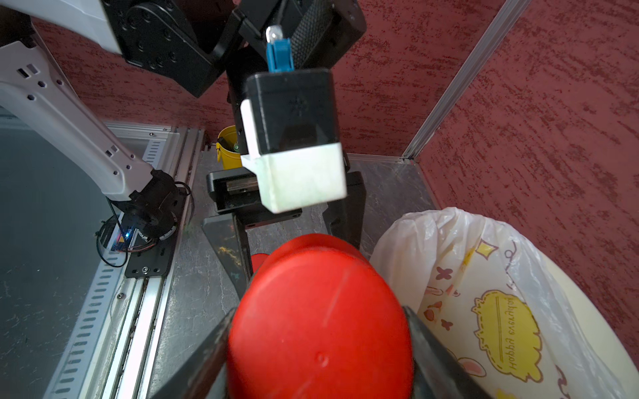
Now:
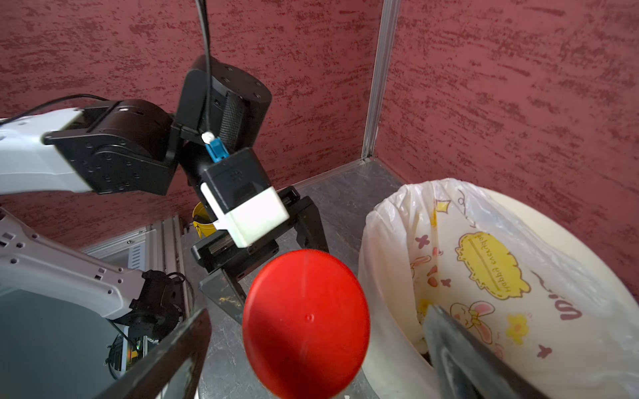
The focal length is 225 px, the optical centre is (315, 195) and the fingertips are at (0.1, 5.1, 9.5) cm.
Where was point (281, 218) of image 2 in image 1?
[336, 194]
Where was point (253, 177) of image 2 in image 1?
[319, 117]
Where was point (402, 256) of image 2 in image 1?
[421, 280]
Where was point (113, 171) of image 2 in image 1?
[149, 40]
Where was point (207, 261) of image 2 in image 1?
[220, 196]
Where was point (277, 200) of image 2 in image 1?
[340, 166]
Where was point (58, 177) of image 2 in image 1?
[87, 19]
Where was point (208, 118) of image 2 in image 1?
[279, 19]
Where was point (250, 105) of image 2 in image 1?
[338, 24]
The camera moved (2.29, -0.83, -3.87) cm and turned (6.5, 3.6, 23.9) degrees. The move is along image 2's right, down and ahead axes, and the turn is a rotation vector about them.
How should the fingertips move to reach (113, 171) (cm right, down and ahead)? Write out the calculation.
Same point in image 1: (149, 40)
Lens distortion: small, but non-square pixels can throw off triangulation
Estimated depth: about 19.5 cm
Right of the camera: about -17.6 cm
Down from the camera: about -1.9 cm
Offset = (right, down, depth) - fingertips = (-17.6, -1.9, 19.5) - (0.1, 5.1, 9.5) = (-17.7, -7.0, 10.0) cm
Between the fingers? no
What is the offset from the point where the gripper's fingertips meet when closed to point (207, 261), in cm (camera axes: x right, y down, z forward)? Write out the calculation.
Same point in image 1: (220, 196)
Lens distortion: small
Without the rotation = (220, 196) rotated by (-6.5, -3.6, -23.9) degrees = (216, 265)
Shift in x = 216 - 207 = 9 px, too small to triangulate
Estimated depth: about 18.5 cm
Right of the camera: about -8.9 cm
Down from the camera: about 5.1 cm
Offset = (right, down, depth) - fingertips = (-8.9, 5.1, 18.5) - (0.1, 5.1, 9.5) = (-9.0, 0.0, 9.0) cm
Between the fingers? no
